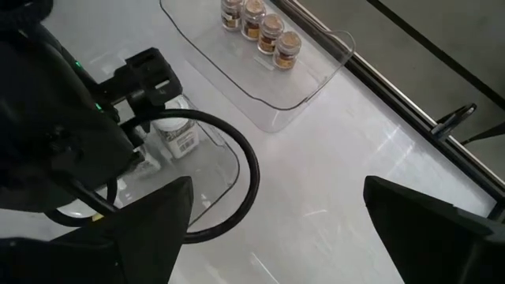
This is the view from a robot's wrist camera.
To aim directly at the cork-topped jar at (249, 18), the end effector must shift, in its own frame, up.
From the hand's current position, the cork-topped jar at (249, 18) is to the left.
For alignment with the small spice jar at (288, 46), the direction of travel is right.
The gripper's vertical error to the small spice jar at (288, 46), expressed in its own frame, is 0.057 m up.
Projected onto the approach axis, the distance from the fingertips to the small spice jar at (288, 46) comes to 0.332 m.
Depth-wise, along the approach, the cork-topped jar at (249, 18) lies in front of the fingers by 0.373 m.
